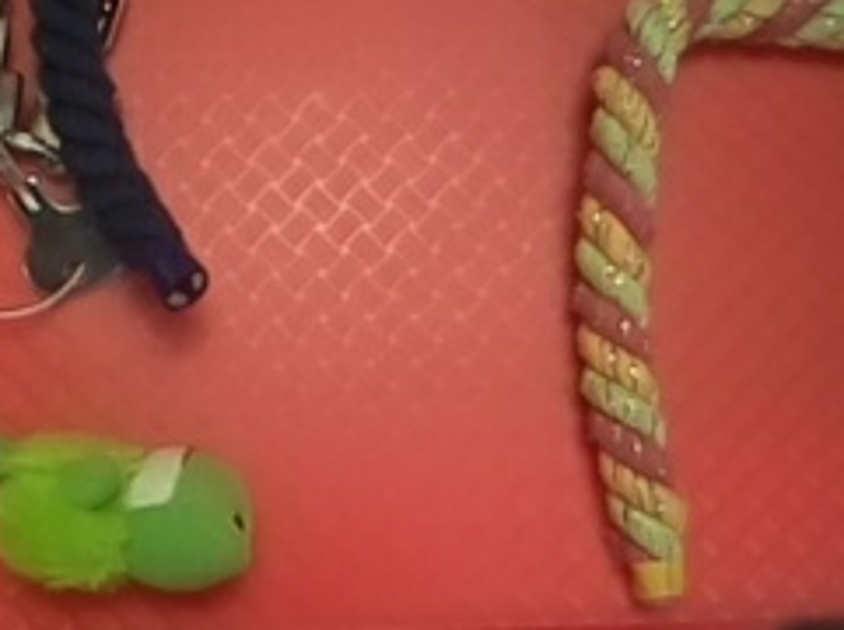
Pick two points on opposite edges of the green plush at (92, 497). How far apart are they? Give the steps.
Real span ≈ 3.3 cm
Edges: (80, 589), (100, 440)
Span in pixels = sqrt((100 - 80)^2 + (589 - 440)^2) = 150 px
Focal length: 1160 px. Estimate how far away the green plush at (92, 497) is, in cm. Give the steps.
Distance from the camera = focal length * real span / span in pixels = 1160 * 3.3 / 150 = 25.5 cm
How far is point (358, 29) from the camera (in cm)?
29.4
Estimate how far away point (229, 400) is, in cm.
28.6
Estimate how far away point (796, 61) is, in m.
0.295
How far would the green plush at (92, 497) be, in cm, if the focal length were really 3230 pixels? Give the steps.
Distance from the camera = focal length * real span / span in pixels = 3230 * 3.3 / 150 = 71.1 cm
